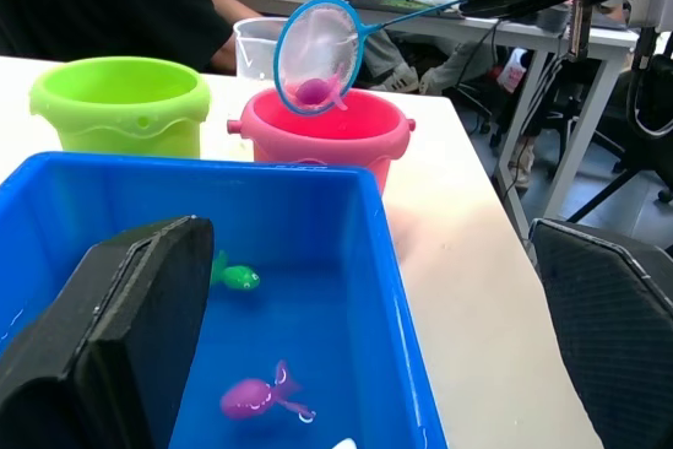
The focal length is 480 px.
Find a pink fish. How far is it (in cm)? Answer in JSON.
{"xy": [250, 399], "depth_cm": 20.9}
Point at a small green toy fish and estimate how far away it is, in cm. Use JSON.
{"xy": [242, 277], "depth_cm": 27.7}
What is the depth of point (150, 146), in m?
0.307
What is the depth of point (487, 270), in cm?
35.9
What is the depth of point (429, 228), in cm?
39.9
